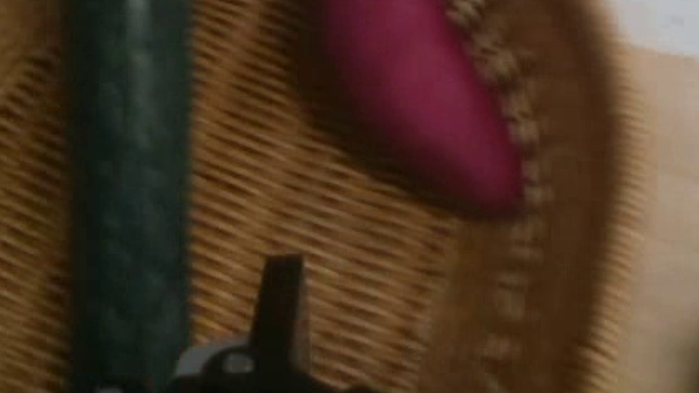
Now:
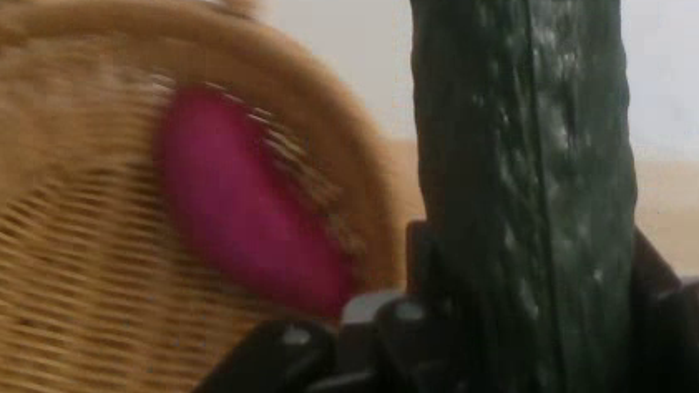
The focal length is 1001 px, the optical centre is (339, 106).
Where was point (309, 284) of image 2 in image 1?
[474, 162]
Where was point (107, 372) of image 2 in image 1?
[215, 217]
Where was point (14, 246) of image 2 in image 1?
hidden
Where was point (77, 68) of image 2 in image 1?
out of view
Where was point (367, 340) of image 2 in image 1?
on the gripper
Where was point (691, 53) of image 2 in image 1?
out of view
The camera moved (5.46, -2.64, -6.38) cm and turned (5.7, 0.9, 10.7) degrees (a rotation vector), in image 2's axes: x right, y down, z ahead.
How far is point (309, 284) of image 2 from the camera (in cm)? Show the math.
Same point in image 1: (474, 162)
Lens distortion: small
Corrected for the turn = (474, 162) rotated by (-5.7, -0.9, -10.7) degrees = (477, 237)
Disparity in x = 477 - 309 = 168 px
Pixels from centre = 477 - 339 = 138 px
Depth = (focal length * move right - pixels from centre * move ahead) / disparity = (1001 * 5.46 - 138 * (-6.38)) / 168 = (5465.46 - (-880.44)) / 168 = 6345.9 / 168 = 37.8 cm
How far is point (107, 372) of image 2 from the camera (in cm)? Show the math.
Same point in image 1: (215, 217)
Lens distortion: small
Corrected for the turn = (215, 217) rotated by (-5.7, -0.9, -10.7) degrees = (229, 342)
Disparity in x = 229 - 107 = 122 px
Pixels from centre = 229 - 339 = -110 px
Depth = (focal length * move right - pixels from centre * move ahead) / disparity = (1001 * 5.46 - (-110) * (-6.38)) / 122 = (5465.46 - 701.8) / 122 = 4763.66 / 122 = 39.0 cm
